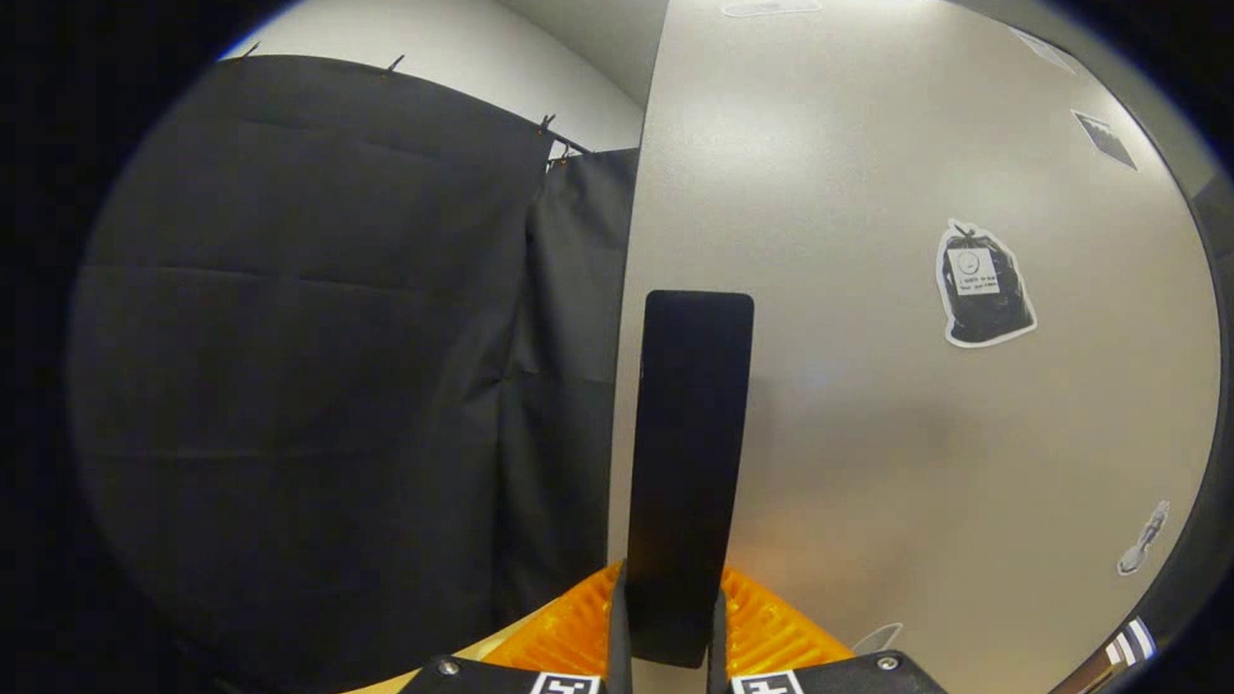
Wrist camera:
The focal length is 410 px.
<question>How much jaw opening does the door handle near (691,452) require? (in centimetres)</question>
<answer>3.1 centimetres</answer>
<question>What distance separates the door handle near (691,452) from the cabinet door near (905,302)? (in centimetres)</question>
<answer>10.4 centimetres</answer>
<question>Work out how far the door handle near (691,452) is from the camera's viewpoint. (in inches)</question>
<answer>4.6 inches</answer>
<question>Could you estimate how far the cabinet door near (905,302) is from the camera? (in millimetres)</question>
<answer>133 millimetres</answer>
